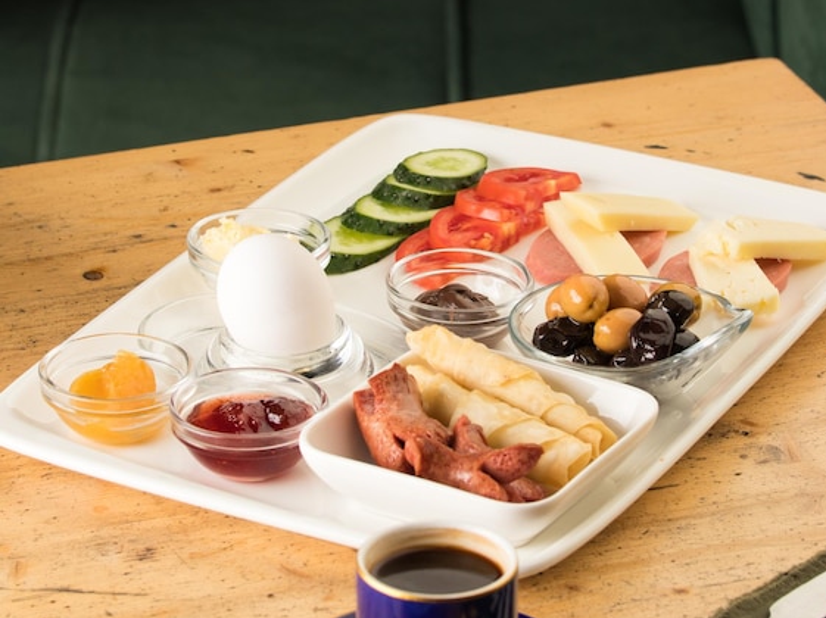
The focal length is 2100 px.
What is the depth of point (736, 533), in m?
0.87
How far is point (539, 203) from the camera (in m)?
1.19
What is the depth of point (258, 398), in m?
0.93
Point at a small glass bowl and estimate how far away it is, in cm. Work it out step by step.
Pixel: (657, 373)
Opposite edges: (513, 337), (731, 343)
Span in the image = √((731 - 513)² + (343 - 337)²) = 218 px
Physical span ≈ 10.0 cm
Distance from the camera = focal length × physical span / span in the image = 2100 × 10.0 / 218 = 96.3 cm
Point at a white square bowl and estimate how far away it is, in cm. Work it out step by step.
Pixel: (460, 505)
Opposite edges: (324, 481), (645, 434)
Span in the image = √((645 - 324)² + (481 - 434)²) = 324 px
Physical span ≈ 13.2 cm
Distance from the camera = focal length × physical span / span in the image = 2100 × 13.2 / 324 = 85.6 cm
